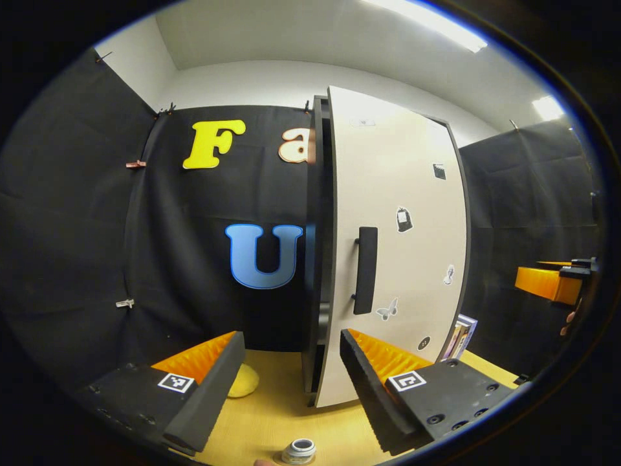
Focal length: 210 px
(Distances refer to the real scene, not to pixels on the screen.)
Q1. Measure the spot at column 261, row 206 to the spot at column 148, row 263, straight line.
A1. Roughly 61.8 cm in a straight line.

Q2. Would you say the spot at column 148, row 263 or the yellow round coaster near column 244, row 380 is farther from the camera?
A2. The spot at column 148, row 263 is deeper.

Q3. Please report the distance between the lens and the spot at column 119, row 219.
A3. It's roughly 62.3 cm from the lens.

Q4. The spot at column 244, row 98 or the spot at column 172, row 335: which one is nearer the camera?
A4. The spot at column 172, row 335 is closer.

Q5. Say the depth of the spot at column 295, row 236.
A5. Its depth is about 88.0 cm.

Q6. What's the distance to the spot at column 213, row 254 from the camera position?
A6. Its depth is about 81.3 cm.

